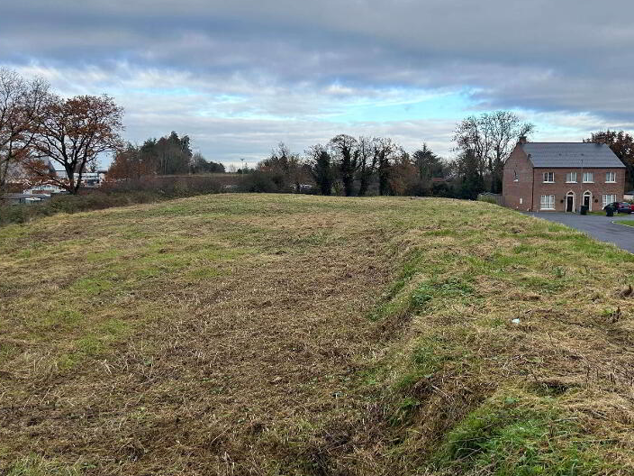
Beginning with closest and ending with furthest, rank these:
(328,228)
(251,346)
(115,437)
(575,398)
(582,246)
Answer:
(575,398), (115,437), (251,346), (582,246), (328,228)

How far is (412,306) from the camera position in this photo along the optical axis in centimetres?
681

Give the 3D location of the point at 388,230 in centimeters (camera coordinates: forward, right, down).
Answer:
(1572, 231, -25)

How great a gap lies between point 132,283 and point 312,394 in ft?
22.0

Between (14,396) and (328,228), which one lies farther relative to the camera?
(328,228)

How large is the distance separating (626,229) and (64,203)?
116 ft

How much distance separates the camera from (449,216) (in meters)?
18.9

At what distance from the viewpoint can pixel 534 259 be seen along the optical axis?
875 cm

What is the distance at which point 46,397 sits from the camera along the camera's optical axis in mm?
5246

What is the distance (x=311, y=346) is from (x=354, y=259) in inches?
235

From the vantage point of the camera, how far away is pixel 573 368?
4018 millimetres

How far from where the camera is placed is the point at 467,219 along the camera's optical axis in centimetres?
1731

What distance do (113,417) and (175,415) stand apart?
0.61 metres

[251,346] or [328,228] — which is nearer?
[251,346]

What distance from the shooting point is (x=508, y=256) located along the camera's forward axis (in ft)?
30.1

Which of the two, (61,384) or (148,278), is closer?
(61,384)

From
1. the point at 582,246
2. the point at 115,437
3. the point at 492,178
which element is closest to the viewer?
the point at 115,437

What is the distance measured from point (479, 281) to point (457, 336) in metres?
2.55

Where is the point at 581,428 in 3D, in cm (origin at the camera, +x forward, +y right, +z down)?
(310, 165, 119)

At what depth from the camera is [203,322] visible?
25.1 feet

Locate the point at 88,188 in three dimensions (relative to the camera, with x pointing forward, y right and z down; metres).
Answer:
(48.33, -22.84, -4.92)

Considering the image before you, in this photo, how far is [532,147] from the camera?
2223 inches

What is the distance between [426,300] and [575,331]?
2.08 m
